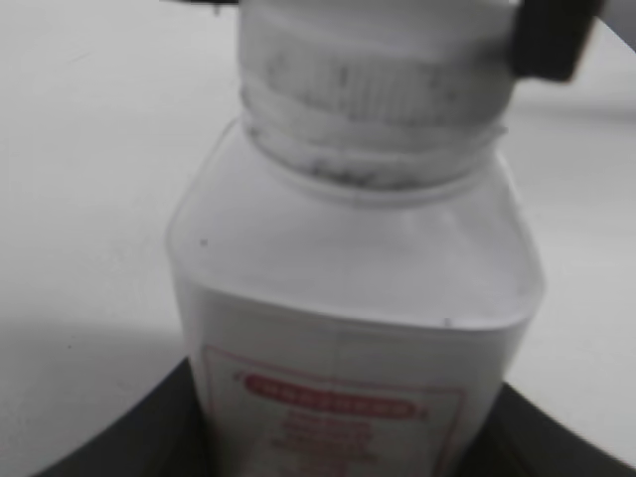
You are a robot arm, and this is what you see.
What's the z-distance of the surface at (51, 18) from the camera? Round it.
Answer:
0.36 metres
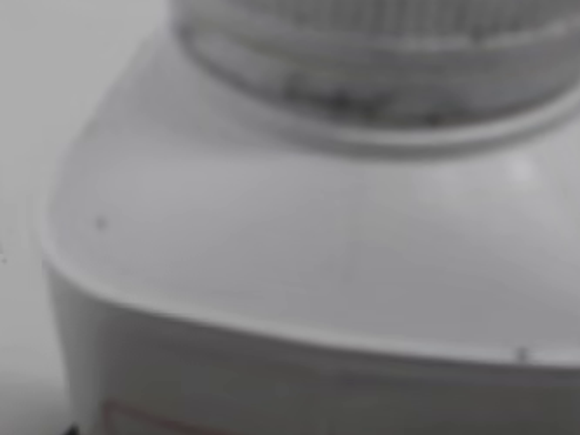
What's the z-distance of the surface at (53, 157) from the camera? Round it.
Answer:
0.22 metres
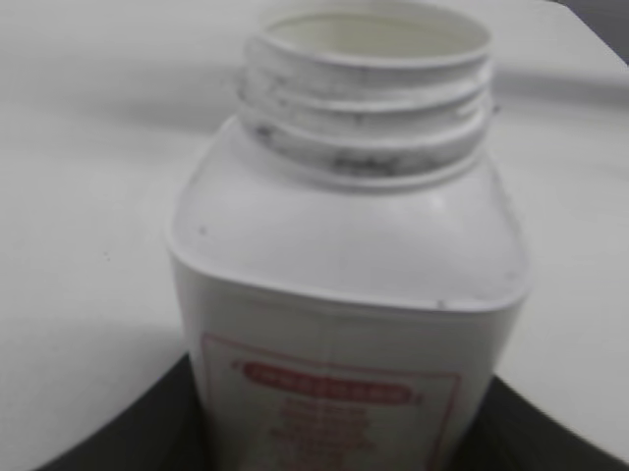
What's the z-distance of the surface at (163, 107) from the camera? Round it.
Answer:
0.27 metres
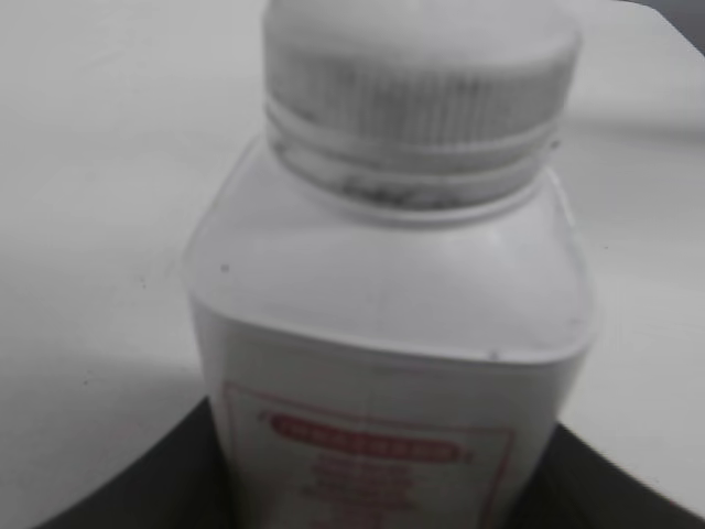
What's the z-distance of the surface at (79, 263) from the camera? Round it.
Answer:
0.19 metres
